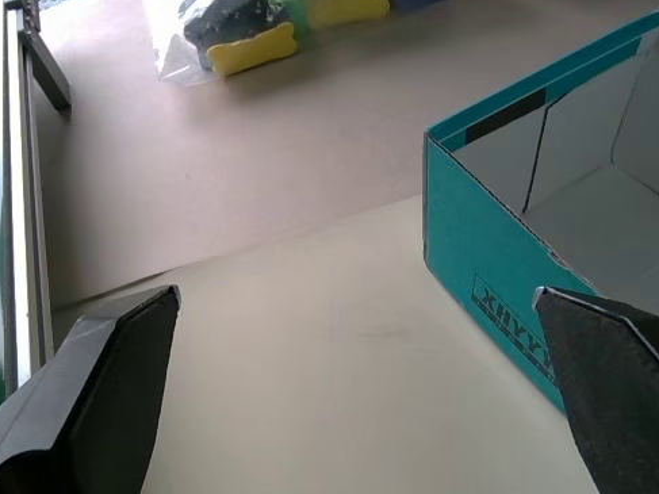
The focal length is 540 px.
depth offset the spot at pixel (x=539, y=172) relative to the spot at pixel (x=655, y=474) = 209mm
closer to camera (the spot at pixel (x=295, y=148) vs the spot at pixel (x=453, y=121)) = the spot at pixel (x=453, y=121)
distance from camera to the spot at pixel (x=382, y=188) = 325mm
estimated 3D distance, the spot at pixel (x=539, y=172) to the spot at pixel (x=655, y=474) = 229mm
